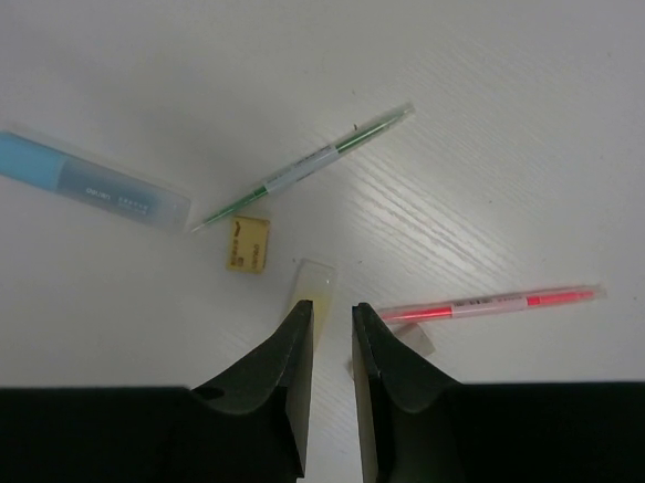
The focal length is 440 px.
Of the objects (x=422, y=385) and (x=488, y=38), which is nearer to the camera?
(x=422, y=385)

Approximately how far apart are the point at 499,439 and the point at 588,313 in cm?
29.4

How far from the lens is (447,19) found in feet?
0.837

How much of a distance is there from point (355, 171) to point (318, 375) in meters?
0.133

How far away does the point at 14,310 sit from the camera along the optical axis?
0.283 metres

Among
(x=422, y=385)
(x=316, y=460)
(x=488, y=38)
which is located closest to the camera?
(x=422, y=385)

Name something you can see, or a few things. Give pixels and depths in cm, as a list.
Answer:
- thin pink pen (487, 303): 27.2 cm
- yellow marker (312, 282): 27.5 cm
- blue marker (83, 181): 26.0 cm

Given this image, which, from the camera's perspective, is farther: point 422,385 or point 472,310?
point 472,310

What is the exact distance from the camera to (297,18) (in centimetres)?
25.7

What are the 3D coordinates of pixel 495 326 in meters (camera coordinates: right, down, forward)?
(0.112, 0.055, 0.276)

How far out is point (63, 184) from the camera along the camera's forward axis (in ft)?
0.849

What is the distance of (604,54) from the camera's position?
25.5cm

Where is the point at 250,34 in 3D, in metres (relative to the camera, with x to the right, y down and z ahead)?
(-0.042, -0.122, 0.259)

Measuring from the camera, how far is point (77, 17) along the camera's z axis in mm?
260

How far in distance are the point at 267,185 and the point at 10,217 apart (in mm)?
162

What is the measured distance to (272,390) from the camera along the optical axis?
75 millimetres

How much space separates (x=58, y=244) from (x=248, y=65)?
0.162m

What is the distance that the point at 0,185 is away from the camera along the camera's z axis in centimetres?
27.3
